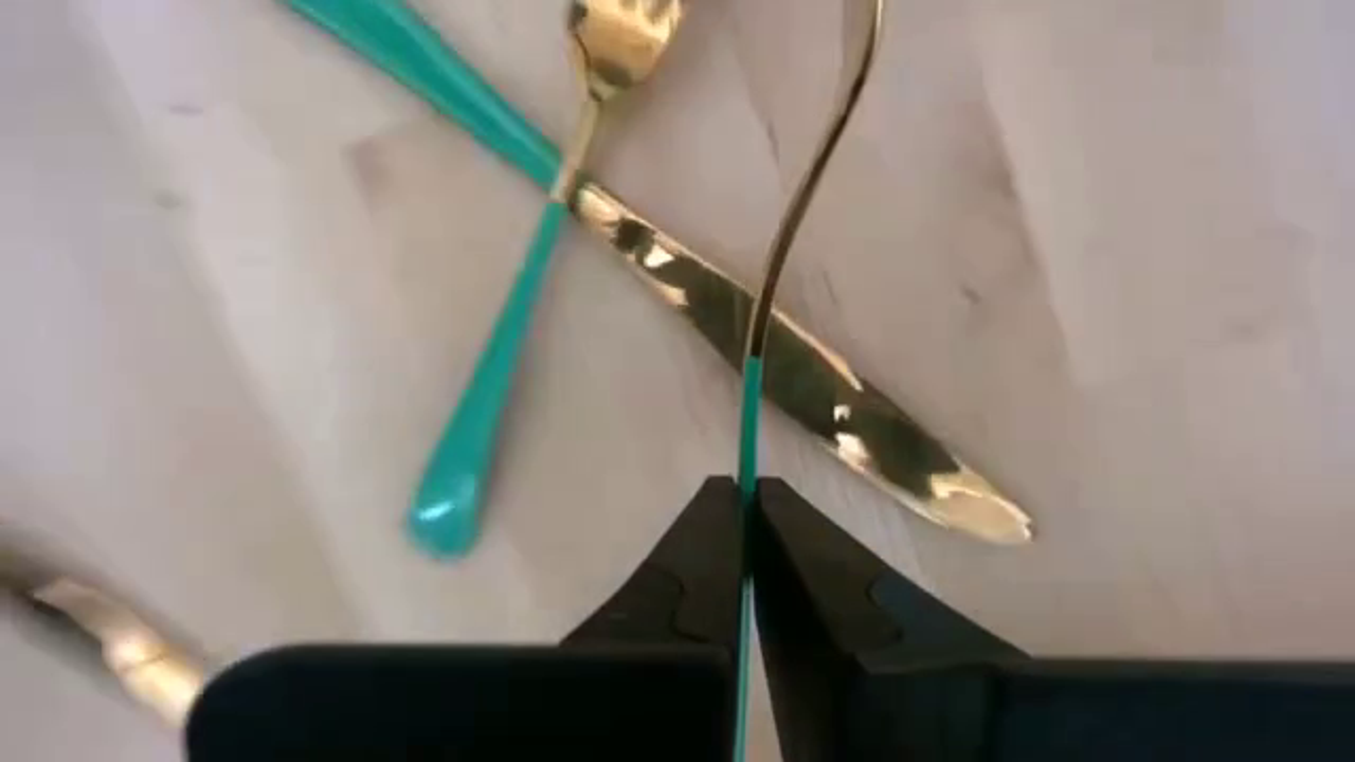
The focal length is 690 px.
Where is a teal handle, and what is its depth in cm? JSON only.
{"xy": [384, 30], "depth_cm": 15.9}
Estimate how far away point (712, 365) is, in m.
0.167
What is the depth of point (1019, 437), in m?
0.162
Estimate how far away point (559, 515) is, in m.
0.177
